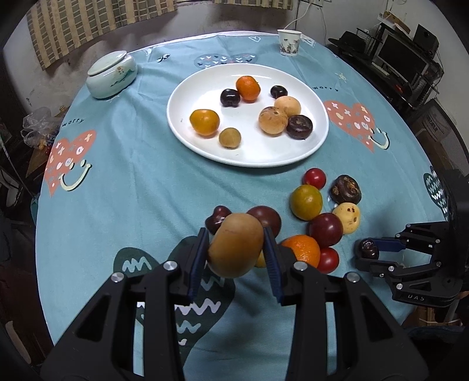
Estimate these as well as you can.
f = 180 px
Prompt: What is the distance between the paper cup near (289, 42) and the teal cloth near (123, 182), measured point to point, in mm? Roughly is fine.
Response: 532 millimetres

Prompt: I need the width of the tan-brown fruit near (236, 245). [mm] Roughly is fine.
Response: 31 millimetres

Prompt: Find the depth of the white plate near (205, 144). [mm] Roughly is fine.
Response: 239 millimetres

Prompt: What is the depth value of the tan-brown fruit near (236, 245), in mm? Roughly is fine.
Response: 97 millimetres

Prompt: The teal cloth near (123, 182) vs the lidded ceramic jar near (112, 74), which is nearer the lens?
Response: The teal cloth

